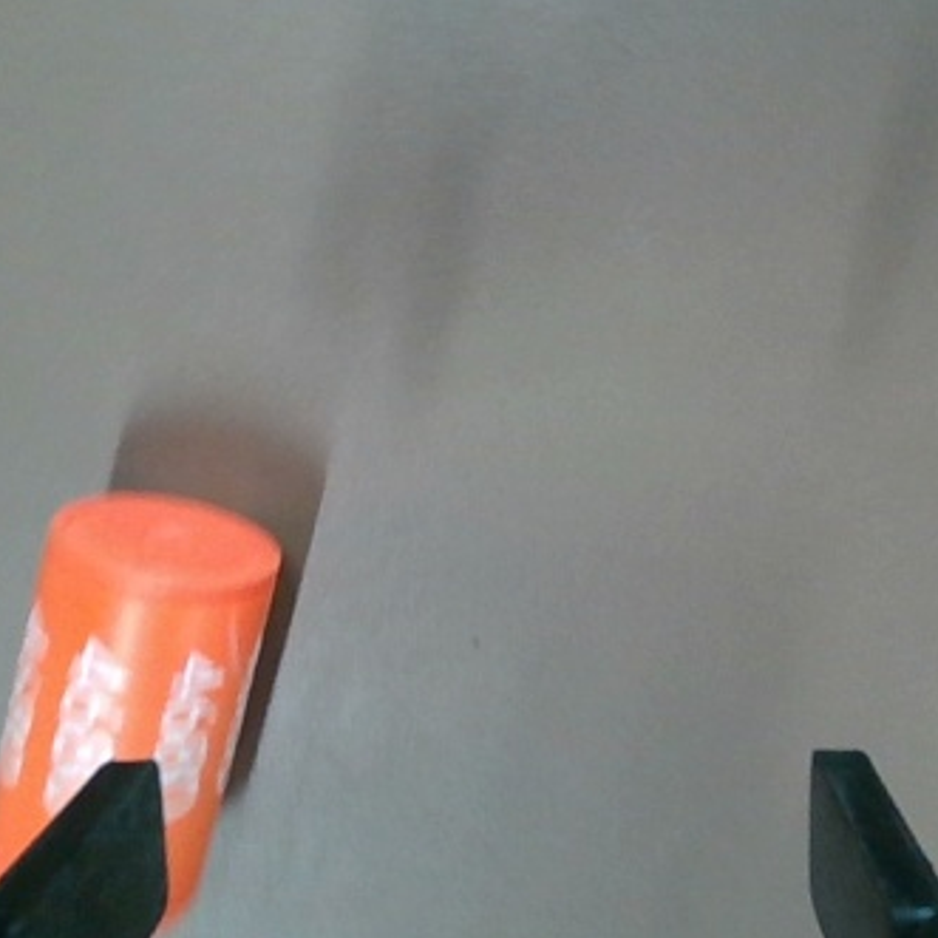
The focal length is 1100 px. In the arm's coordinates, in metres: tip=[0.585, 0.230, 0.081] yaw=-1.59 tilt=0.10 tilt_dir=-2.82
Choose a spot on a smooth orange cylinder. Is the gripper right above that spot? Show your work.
Smooth orange cylinder: pixel (160, 582)
Spot straight below the gripper: (504, 572)
Error right in the image ~ -0.064 m
Error up in the image ~ 0.015 m
Image right, in the arm's axes = (cos(yaw), sin(yaw)) = (cos(-1.59), sin(-1.59)) = (-0.019, -1.000)
Image up, in the arm's axes = (-sin(yaw), cos(yaw)) = (1.000, -0.019)
Move = error right * image right + error up * image up = -0.064 * (-0.019, -1.000) + 0.015 * (1.000, -0.019) = (0.016, 0.064) m
Goal = tip + move = (0.585, 0.230) + (0.016, 0.064) = (0.601, 0.294) m
Length of the move = sqrt(0.016**2 + 0.064**2) = 0.066 m
Lined up (within 0.02 m)? 0.066 >= 0.02, so no
